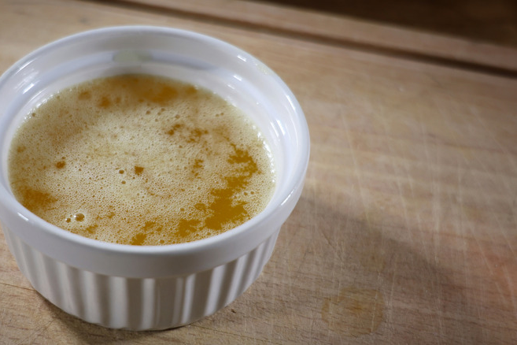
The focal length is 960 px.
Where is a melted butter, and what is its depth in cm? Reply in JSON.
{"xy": [141, 162], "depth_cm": 27.2}
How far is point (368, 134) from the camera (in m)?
0.326
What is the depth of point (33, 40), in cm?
35.0
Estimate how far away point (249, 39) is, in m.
0.360
